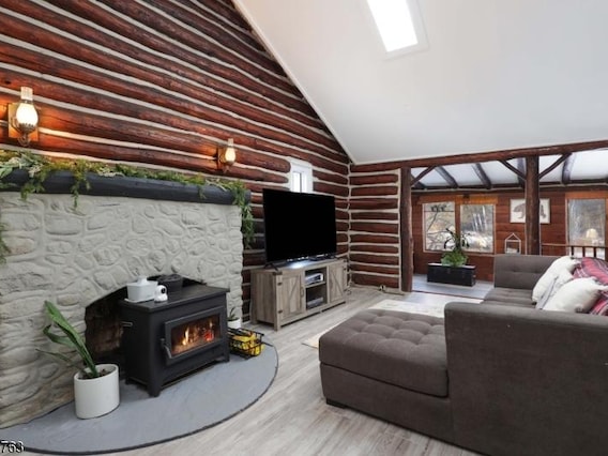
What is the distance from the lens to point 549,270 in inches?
140

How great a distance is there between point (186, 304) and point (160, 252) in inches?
24.6

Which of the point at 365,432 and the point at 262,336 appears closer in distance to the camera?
the point at 365,432

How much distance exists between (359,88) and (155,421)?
4650mm

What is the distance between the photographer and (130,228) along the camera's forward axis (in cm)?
292

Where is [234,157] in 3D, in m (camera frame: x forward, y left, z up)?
(4.25, 0.86, 0.87)

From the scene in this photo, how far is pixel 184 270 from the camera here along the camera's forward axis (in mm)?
3337

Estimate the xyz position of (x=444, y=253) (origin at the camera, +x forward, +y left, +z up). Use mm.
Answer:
(8611, -3585, -641)

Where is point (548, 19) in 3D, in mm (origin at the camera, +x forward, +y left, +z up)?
(3441, -2499, 2127)

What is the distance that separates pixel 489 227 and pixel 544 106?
15.7 feet

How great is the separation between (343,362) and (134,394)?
1.66 m

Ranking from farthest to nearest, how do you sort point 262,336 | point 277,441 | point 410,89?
point 410,89
point 262,336
point 277,441

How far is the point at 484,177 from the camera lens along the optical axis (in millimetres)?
7927

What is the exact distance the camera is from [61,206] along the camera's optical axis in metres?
2.52

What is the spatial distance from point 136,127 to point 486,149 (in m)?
5.15

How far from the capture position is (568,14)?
11.0 ft

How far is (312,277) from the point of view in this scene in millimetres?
4893

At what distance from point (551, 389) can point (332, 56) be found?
436 centimetres

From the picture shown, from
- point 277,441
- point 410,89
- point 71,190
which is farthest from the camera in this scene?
point 410,89

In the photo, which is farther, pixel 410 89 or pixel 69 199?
pixel 410 89

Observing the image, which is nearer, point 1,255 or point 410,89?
point 1,255

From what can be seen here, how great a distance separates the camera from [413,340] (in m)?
2.43

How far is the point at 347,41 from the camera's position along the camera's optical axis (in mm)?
4302
